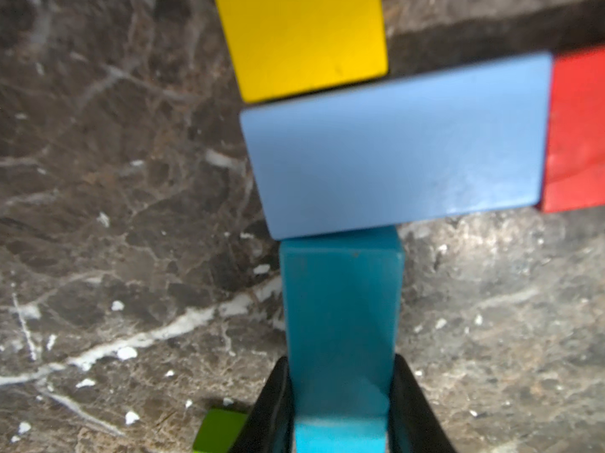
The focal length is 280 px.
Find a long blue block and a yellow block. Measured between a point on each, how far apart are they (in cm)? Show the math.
Long blue block: pixel (424, 146), depth ≈ 5.6 cm
Yellow block: pixel (280, 25), depth ≈ 5.1 cm
Offset across the image ≈ 3.3 cm
Depth offset = 5.6 - 5.1 = 0.5 cm
Distance = sqrt(offset across the image^2 + depth offset^2) = sqrt(3.3^2 + 0.5^2) = 3.3 cm
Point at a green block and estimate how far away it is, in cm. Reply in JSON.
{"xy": [221, 426], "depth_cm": 10.6}
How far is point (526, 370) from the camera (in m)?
0.10
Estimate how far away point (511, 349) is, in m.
0.09
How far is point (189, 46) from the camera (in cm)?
6.6
